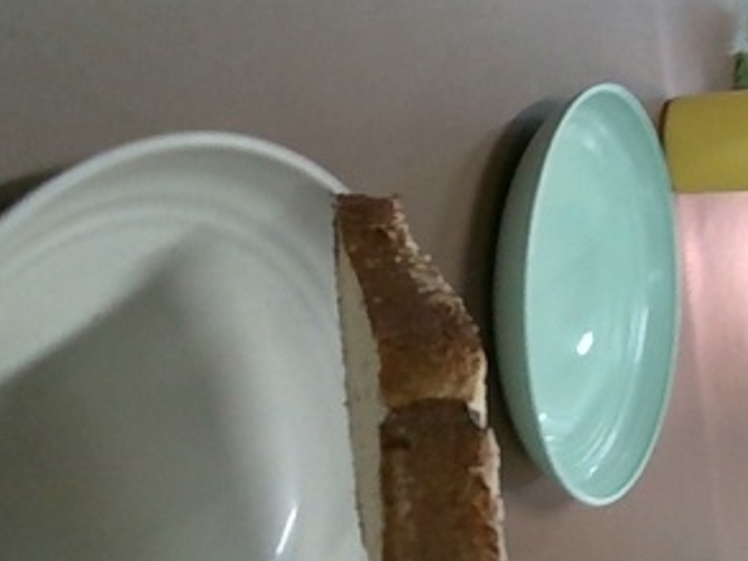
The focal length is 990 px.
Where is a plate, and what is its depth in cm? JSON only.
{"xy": [588, 261], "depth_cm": 51.8}
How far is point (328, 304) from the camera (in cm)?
30.8
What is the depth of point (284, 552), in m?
0.29
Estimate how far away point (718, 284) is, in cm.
77.7
